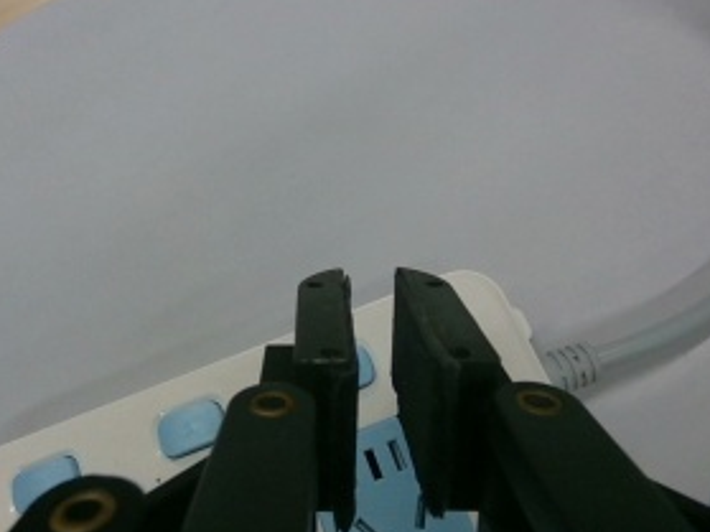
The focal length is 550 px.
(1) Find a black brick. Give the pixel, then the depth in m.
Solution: Black brick not visible
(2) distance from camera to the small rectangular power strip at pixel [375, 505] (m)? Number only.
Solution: 0.136
